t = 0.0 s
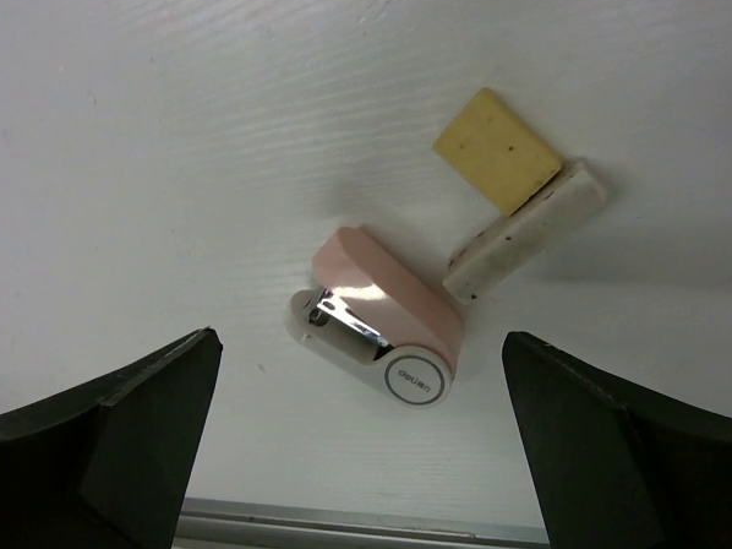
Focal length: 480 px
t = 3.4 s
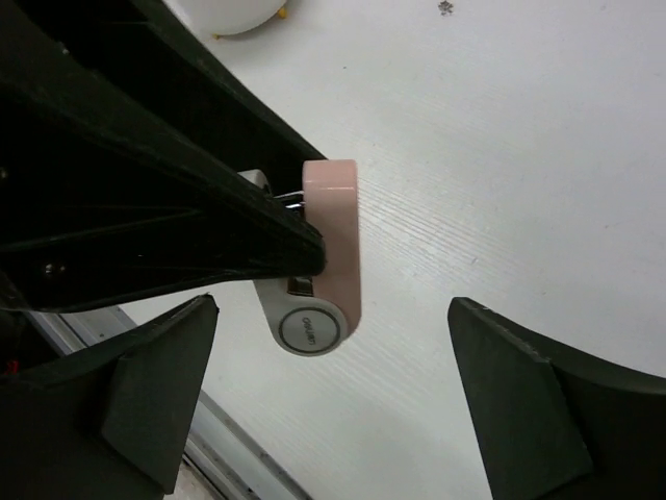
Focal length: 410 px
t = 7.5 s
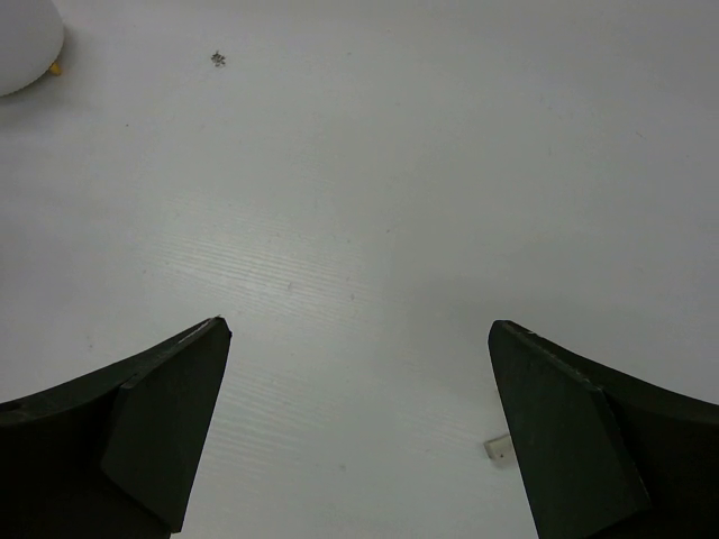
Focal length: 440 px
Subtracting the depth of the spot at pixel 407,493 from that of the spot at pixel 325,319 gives five centimetres.
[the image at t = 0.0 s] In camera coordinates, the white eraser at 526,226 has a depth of fourteen centimetres.
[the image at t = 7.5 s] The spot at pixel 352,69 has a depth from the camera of forty-six centimetres.
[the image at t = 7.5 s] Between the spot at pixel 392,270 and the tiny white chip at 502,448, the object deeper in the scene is the spot at pixel 392,270.
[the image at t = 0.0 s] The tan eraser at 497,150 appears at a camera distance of fourteen centimetres.
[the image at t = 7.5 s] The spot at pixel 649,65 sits forty-five centimetres from the camera.
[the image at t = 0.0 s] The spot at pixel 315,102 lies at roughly sixteen centimetres from the camera.
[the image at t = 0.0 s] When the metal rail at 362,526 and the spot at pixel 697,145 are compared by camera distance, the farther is the metal rail at 362,526.
